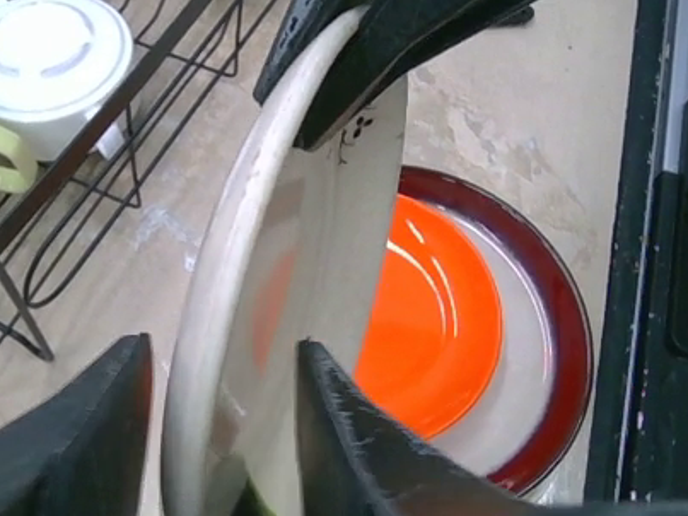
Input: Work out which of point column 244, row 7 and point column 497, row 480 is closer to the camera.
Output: point column 497, row 480
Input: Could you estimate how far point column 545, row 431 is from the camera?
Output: about 38.7 cm
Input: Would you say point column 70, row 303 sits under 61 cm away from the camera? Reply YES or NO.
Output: YES
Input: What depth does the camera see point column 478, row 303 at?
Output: about 40.2 cm
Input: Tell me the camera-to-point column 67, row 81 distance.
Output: about 40.6 cm
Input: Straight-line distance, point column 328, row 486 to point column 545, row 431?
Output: about 32.0 cm
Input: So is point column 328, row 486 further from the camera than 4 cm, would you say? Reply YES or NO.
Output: YES
